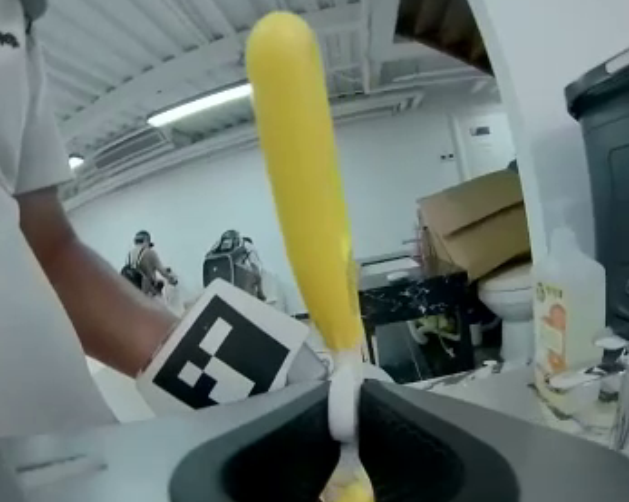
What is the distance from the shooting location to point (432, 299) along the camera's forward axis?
952 mm

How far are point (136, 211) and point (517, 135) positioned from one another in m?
4.835

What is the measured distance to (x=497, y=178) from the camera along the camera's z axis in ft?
3.809

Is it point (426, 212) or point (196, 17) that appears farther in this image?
point (196, 17)

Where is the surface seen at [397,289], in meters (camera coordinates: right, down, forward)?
(0.305, 0.141, 0.971)

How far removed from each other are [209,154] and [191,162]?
0.313 m

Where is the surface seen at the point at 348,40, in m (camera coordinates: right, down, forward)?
(0.279, -2.077, 2.307)

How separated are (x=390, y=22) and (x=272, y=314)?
2.563 metres

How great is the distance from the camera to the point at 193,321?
12.8 cm

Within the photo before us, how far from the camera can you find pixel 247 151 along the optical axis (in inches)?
145.63

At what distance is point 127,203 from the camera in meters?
4.087

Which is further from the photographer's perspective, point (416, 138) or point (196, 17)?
point (416, 138)

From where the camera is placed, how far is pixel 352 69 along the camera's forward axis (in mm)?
2838

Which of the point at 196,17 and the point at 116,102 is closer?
the point at 196,17

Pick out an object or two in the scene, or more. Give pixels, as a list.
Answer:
- yellow handle [301, 178]

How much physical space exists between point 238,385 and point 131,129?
4.049m

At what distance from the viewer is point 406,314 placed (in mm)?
975

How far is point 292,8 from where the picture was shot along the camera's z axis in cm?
181.8
